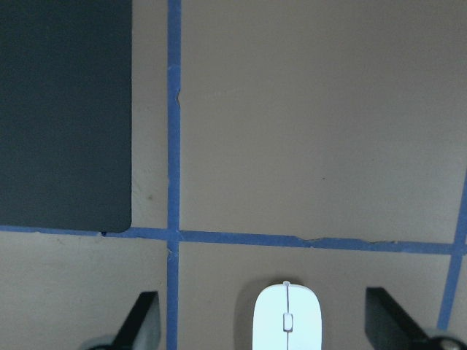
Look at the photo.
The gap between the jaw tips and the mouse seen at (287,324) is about 135 millimetres.
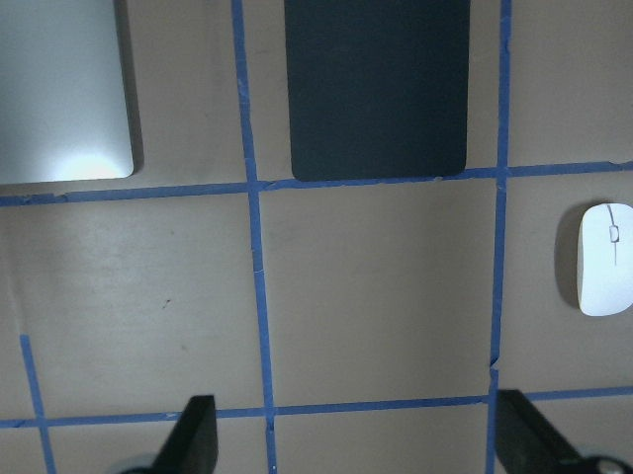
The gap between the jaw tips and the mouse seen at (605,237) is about 377 millimetres.
